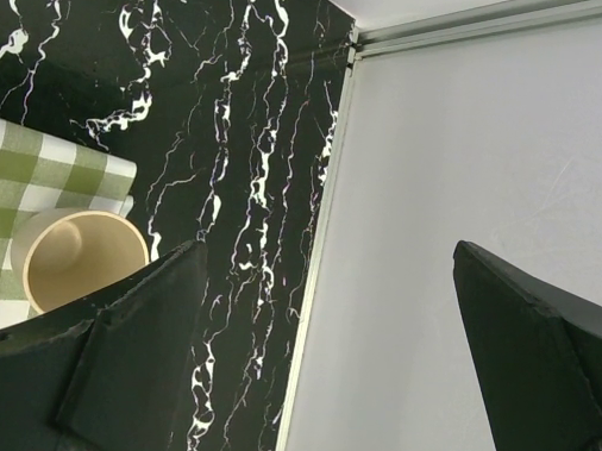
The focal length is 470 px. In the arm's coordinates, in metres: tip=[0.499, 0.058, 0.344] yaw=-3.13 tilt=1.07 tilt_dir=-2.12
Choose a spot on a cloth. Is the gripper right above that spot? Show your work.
Cloth: at (10, 170)
Going straight down, the gripper lands at: (94, 209)
Error right in the picture: about -0.034 m
Error up in the picture: about 0.026 m
Picture right, in the arm's axes = (cos(yaw), sin(yaw)) = (cos(-3.13), sin(-3.13)) = (-1.000, -0.012)
Picture up, in the arm's axes = (-sin(yaw), cos(yaw)) = (0.012, -1.000)
Move = error right * picture right + error up * picture up = -0.034 * (-1.000, -0.012) + 0.026 * (0.012, -1.000) = (0.034, -0.026) m
Target = tip + move = (0.499, 0.058) + (0.034, -0.026) = (0.533, 0.032) m
Distance to move = sqrt(0.034^2 + (-0.026)^2) = 0.043 m
Lined up (within 0.02 m)? 0.043 >= 0.02, so no
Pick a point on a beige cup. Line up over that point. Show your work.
Beige cup: at (70, 252)
Going straight down, the gripper lands at: (94, 209)
Error right in the picture: about 0.011 m (measured parallel to the ground, though from here the point appears left of the landing spot)
Error up in the picture: about -0.044 m
Picture right, in the arm's axes = (cos(yaw), sin(yaw)) = (cos(-3.13), sin(-3.13)) = (-1.000, -0.012)
Picture up, in the arm's axes = (-sin(yaw), cos(yaw)) = (0.012, -1.000)
Move = error right * picture right + error up * picture up = 0.011 * (-1.000, -0.012) + (-0.044) * (0.012, -1.000) = (-0.012, 0.044) m
Target = tip + move = (0.499, 0.058) + (-0.012, 0.044) = (0.487, 0.102) m
Distance to move = sqrt((-0.012)^2 + 0.044^2) = 0.046 m
Already lined up (within 0.02 m)? 0.046 >= 0.02, so no
